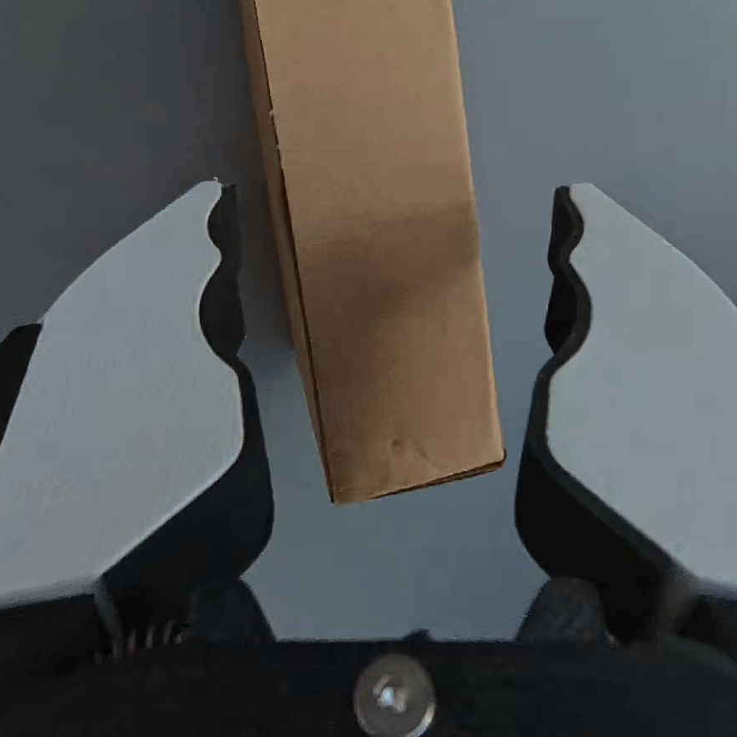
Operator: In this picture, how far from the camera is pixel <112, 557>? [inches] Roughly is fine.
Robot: 3 in
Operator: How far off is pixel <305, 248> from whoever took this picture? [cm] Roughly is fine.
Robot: 13 cm
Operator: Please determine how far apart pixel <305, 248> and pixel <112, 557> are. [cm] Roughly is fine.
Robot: 8 cm
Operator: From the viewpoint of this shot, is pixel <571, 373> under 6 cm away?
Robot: no
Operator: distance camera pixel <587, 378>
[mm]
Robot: 83 mm
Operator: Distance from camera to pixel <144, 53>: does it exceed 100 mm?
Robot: yes
